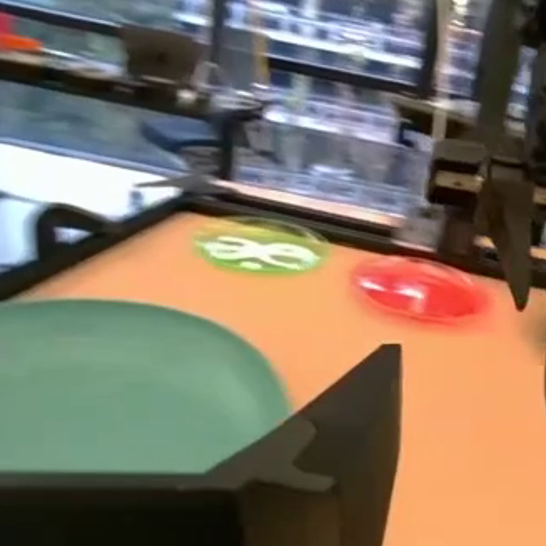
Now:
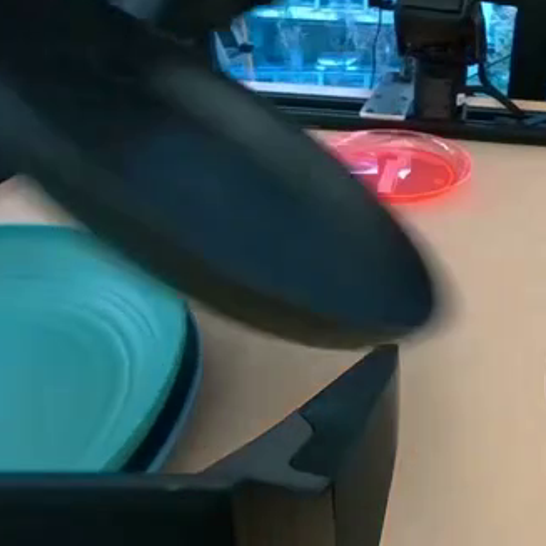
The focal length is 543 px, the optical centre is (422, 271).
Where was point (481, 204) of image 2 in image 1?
[495, 333]
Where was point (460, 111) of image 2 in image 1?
[478, 250]
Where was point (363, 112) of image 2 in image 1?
[395, 240]
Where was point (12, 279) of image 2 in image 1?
[120, 346]
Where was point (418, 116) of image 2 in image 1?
[446, 250]
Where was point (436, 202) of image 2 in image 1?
[455, 327]
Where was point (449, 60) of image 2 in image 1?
[473, 207]
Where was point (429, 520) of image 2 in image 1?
out of view
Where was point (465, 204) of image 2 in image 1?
[482, 331]
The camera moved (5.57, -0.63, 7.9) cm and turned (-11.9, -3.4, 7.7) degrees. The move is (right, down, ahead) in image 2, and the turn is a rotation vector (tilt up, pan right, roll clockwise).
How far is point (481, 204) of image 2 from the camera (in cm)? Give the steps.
Match in image 1: (495, 333)
Lens distortion: small
Without the rotation = (495, 333) rotated by (11.9, 3.4, -7.7) degrees = (528, 208)
Parallax in x = 528 - 481 = 47 px
Pixels from centre = 528 - 422 = 106 px
Depth = (focal length * move right - pixels from centre * move ahead) / parallax = (543 * 5.57 - 106 * 7.9) / 47 = (3024.51 - 837.4) / 47 = 2187.11 / 47 = 46.5 cm
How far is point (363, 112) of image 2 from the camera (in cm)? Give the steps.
Match in image 1: (395, 240)
Lens distortion: small
Without the rotation = (395, 240) rotated by (11.9, 3.4, -7.7) degrees = (415, 126)
Parallax in x = 415 - 363 = 52 px
Pixels from centre = 415 - 422 = -7 px
Depth = (focal length * move right - pixels from centre * move ahead) / parallax = (543 * 5.57 - (-7) * 7.9) / 52 = (3024.51 - (-55.3)) / 52 = 3079.81 / 52 = 59.2 cm
